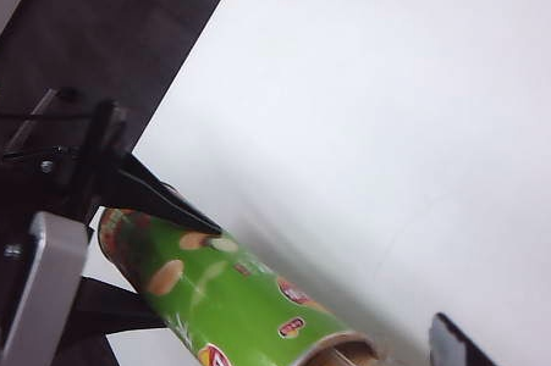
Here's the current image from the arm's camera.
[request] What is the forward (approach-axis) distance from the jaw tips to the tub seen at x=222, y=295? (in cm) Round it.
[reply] About 12 cm.
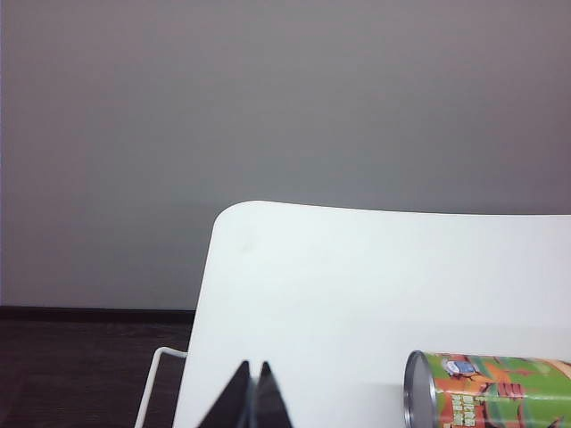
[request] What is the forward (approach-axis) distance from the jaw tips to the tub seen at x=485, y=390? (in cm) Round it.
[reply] About 10 cm.
